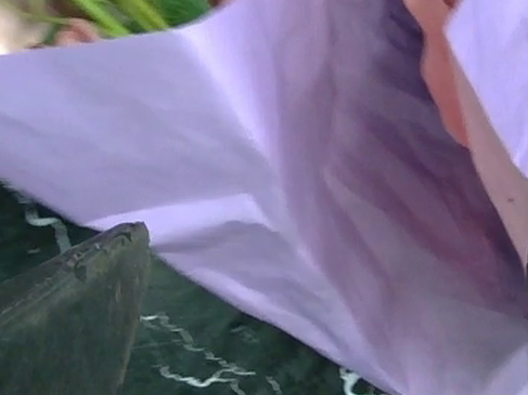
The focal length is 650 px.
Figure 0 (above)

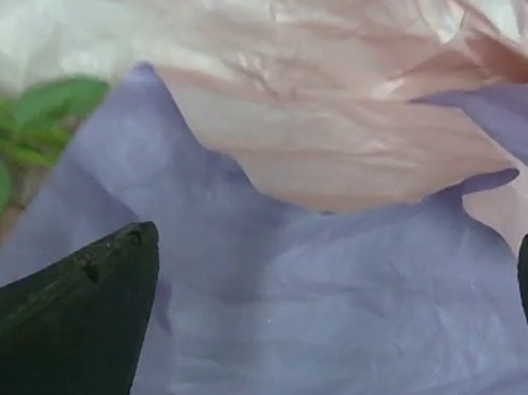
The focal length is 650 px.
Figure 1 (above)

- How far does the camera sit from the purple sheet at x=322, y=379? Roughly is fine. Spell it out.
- Twenty-six centimetres
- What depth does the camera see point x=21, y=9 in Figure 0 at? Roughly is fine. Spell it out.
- Twenty-four centimetres
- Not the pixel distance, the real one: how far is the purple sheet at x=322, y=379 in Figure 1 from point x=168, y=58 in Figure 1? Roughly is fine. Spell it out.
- Fourteen centimetres
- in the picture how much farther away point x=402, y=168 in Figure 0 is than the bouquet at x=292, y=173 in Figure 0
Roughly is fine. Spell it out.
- Eight centimetres
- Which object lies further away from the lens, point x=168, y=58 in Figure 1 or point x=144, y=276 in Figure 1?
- Point x=168, y=58 in Figure 1
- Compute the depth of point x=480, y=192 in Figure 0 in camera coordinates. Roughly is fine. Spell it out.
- Thirty centimetres
